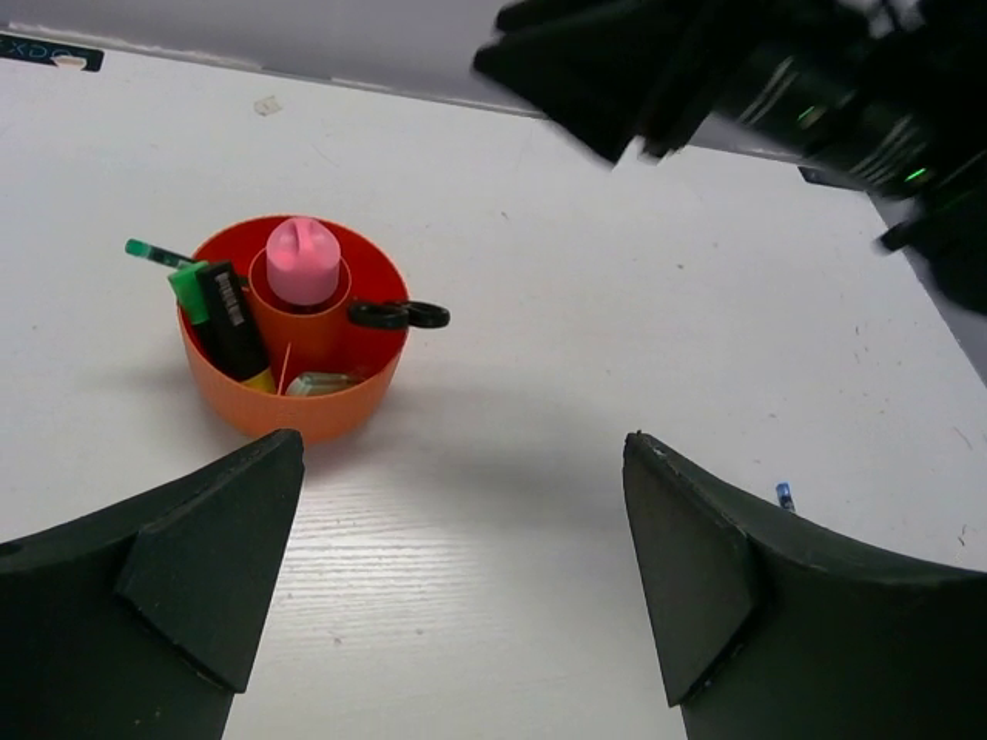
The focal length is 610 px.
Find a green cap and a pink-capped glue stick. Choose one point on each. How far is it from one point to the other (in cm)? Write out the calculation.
Green cap: at (182, 281), depth ≈ 36.4 cm
Pink-capped glue stick: at (303, 247), depth ≈ 34.8 cm
Gap in the image plane ≈ 8.0 cm
Depth gap = 36.4 - 34.8 = 1.6 cm
Distance = √(gap in the image plane² + depth gap²) = √(8.0² + 1.6²) = 8.2 cm
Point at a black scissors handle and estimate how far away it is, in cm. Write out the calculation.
Position in the image: (395, 315)
Edges: (347, 315), (449, 315)
Apparent size = 449 - 347 = 102 px
True size ≈ 6.3 cm
Distance = focal length · true size / apparent size = 610 · 6.3 / 102 = 37.7 cm
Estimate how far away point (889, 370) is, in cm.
68.6
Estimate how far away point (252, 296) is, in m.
0.371
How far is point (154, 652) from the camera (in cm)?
8.6
